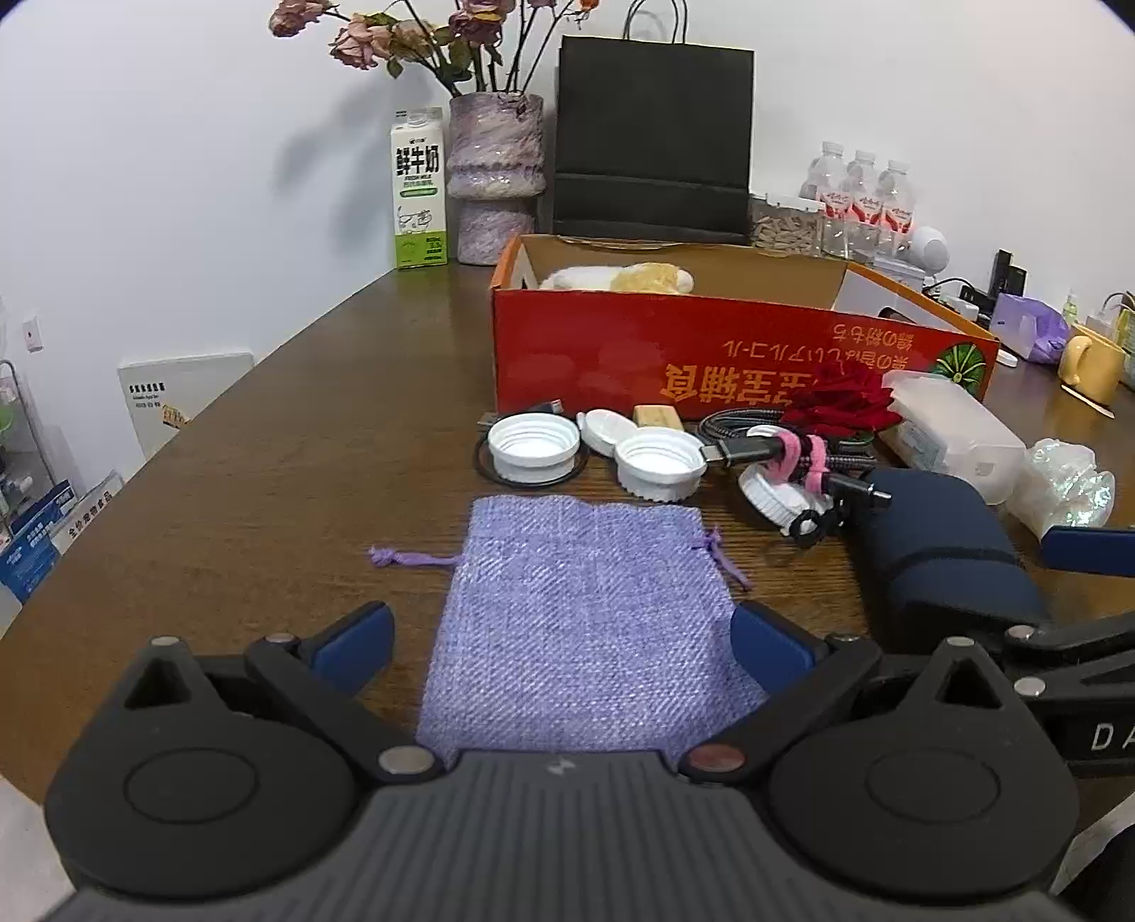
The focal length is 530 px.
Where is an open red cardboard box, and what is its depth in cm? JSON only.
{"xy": [639, 355], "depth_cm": 25.9}
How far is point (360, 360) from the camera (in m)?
0.365
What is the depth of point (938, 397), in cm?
23.9
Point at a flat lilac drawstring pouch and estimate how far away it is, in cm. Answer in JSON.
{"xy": [589, 625], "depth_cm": 16.2}
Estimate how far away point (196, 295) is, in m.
0.788
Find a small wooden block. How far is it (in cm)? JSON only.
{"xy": [657, 417], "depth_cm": 26.2}
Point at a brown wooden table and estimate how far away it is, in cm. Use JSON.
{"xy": [249, 454], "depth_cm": 25.4}
